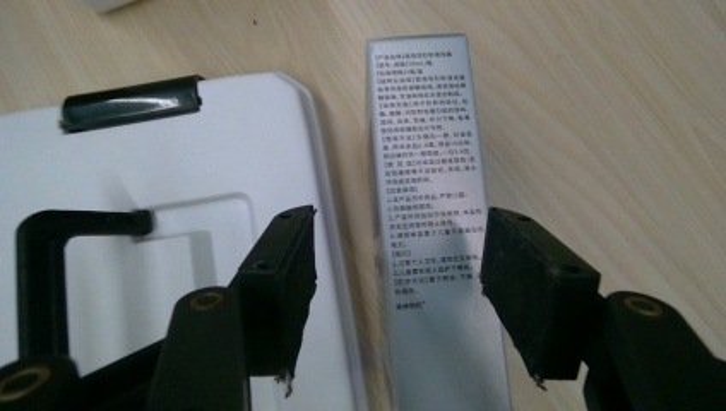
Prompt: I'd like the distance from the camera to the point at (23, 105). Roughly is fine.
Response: It's about 22 centimeters away.

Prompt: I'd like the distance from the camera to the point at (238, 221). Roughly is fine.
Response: It's about 18 centimeters away.

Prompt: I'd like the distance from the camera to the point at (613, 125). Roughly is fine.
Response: It's about 22 centimeters away.

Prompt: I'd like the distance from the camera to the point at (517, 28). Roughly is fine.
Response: It's about 23 centimeters away.

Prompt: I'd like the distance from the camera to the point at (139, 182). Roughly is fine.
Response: It's about 18 centimeters away.

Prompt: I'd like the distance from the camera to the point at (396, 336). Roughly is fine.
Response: It's about 12 centimeters away.

